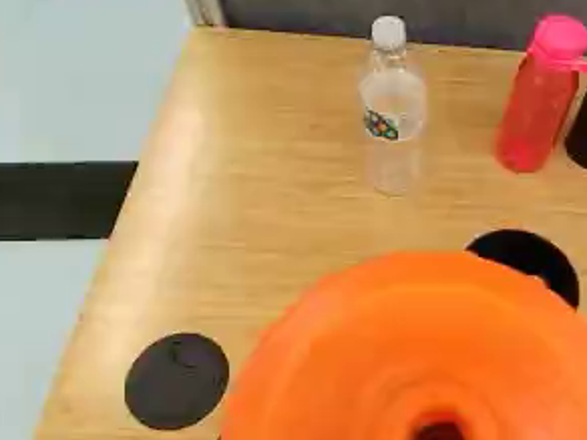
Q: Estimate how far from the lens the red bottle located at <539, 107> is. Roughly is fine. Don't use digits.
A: forty-eight centimetres
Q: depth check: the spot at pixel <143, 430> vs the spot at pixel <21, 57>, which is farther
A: the spot at pixel <21, 57>
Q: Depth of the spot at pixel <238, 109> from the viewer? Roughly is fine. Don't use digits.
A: sixty-nine centimetres
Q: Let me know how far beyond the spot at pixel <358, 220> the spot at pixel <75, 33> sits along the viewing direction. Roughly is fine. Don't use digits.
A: one hundred fifty-three centimetres
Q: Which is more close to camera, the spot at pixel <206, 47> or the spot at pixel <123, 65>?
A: the spot at pixel <206, 47>
